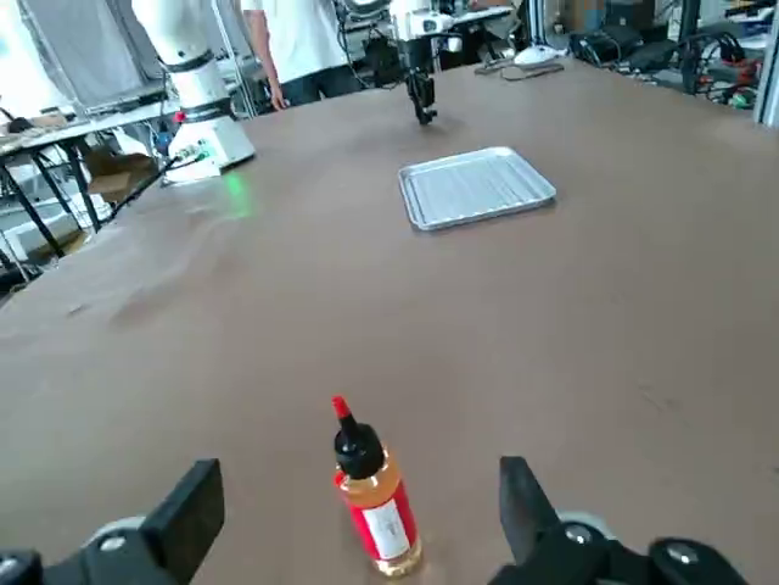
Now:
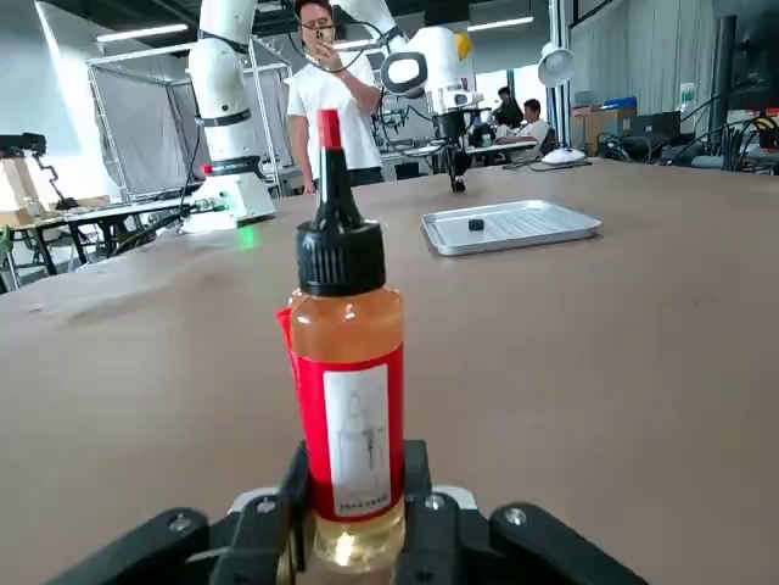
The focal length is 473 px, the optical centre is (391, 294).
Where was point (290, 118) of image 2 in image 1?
[245, 13]
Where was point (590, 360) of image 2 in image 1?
[530, 365]
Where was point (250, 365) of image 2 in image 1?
[285, 373]
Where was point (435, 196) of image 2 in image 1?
[409, 125]
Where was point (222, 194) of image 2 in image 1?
[200, 142]
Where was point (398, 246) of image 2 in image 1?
[381, 215]
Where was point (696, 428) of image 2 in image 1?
[585, 428]
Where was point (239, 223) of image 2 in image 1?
[222, 170]
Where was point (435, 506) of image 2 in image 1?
on the gripper
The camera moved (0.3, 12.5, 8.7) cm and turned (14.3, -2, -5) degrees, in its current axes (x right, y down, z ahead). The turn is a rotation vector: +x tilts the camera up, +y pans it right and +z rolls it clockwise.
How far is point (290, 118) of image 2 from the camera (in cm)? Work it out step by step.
Match in image 1: (245, 13)
Lens distortion: small
Without the rotation = (245, 13) rotated by (-14.3, 2, 5) degrees = (295, 147)
Disparity in y = 147 - 118 = 29 px
Pixels from centre = 147 - 294 = -147 px
Depth = (focal length · move down - pixels from centre · move ahead) / disparity = (473 · 12.5 - (-147) · 8.7) / 29 = (5912.5 - (-1278.9)) / 29 = 7191.4 / 29 = 248.0 cm
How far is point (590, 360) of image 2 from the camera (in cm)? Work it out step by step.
Match in image 1: (530, 365)
Lens distortion: small
Without the rotation = (530, 365) rotated by (-14.3, 2, 5) degrees = (547, 509)
Disparity in y = 509 - 360 = 149 px
Pixels from centre = 509 - 294 = 215 px
Depth = (focal length · move down - pixels from centre · move ahead) / disparity = (473 · 12.5 - 215 · 8.7) / 149 = (5912.5 - 1870.5) / 149 = 4042 / 149 = 27.1 cm
